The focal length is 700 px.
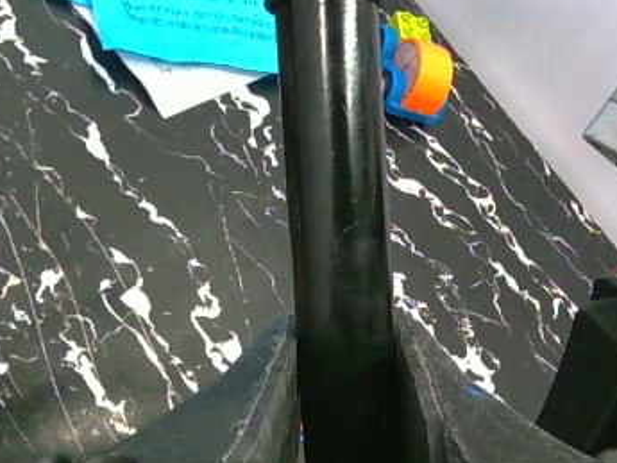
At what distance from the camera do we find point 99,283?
0.407m

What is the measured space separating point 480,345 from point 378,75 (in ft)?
1.370

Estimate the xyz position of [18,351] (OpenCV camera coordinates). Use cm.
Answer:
(-14.9, 6.2, 36.9)

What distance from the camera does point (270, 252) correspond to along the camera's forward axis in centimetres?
46.9

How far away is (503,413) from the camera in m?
0.091

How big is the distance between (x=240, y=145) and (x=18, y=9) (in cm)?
16.9

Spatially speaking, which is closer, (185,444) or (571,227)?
(185,444)

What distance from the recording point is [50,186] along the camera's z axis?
42.3cm

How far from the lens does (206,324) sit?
0.423 metres

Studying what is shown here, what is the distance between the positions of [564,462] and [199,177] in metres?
0.418

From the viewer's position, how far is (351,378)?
12.2 cm

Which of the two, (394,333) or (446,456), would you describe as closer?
(446,456)

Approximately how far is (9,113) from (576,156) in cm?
49.1

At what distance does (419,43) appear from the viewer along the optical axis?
0.571 metres

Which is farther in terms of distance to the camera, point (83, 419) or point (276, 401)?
point (83, 419)

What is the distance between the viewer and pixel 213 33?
0.539 m

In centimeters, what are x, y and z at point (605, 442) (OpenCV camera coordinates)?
(7.0, 5.0, 15.9)

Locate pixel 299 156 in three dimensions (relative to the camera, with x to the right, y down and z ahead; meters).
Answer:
(-0.001, -0.013, 0.123)

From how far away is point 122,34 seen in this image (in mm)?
492

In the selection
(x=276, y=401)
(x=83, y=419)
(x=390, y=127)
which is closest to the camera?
(x=276, y=401)

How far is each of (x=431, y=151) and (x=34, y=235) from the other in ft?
1.084

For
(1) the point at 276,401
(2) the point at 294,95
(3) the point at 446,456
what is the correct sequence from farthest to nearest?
(2) the point at 294,95 → (1) the point at 276,401 → (3) the point at 446,456
